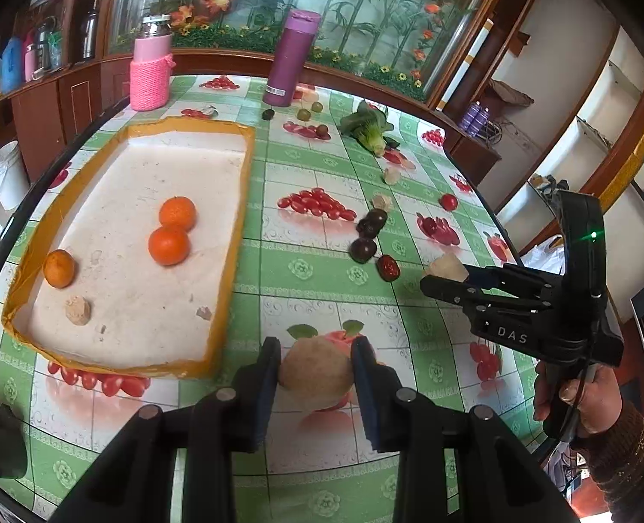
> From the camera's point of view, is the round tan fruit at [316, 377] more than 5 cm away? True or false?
true
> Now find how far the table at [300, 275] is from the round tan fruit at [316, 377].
14.4 cm
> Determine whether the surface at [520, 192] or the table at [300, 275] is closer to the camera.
the table at [300, 275]
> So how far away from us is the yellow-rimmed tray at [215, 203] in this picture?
25.2 cm
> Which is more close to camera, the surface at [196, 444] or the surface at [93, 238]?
the surface at [196, 444]
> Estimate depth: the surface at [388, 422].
6.4 cm
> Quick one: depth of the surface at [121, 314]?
15.4 cm
